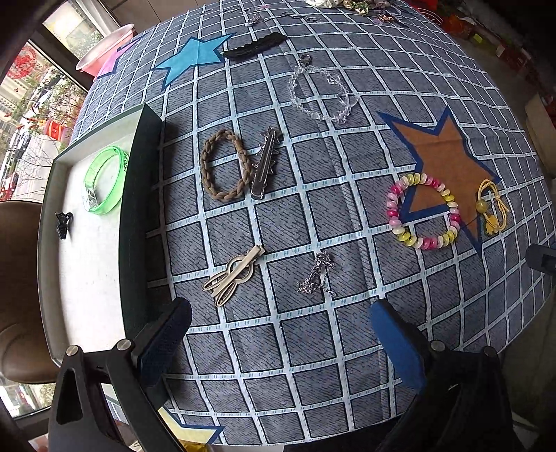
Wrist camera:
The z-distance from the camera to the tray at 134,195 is 6 inches.
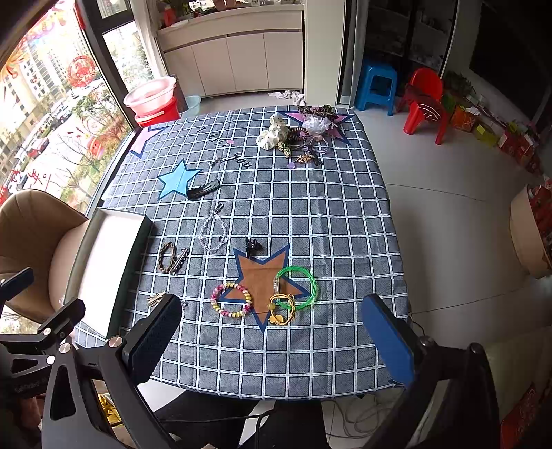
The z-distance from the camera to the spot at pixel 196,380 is 12 inches.
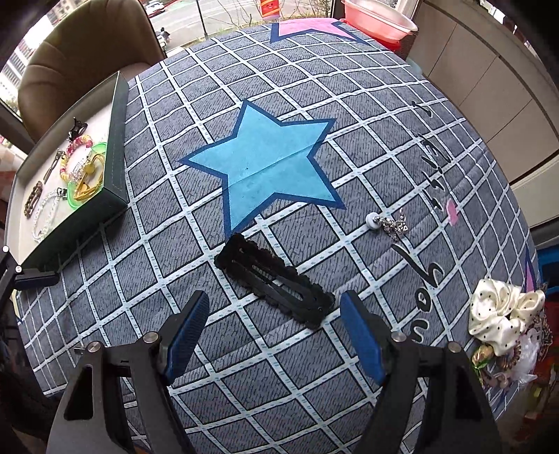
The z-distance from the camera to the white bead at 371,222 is 6 inches.
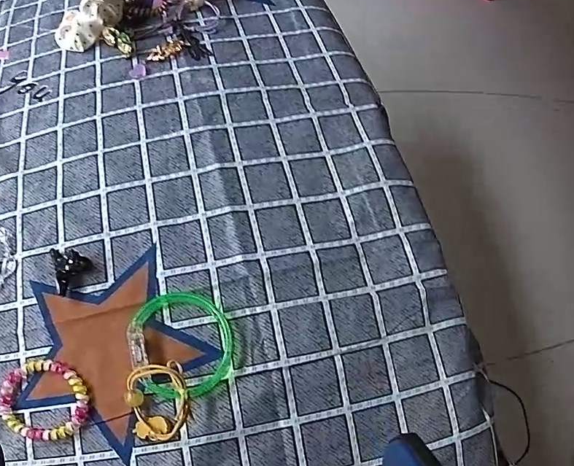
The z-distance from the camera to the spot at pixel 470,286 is 39 inches.
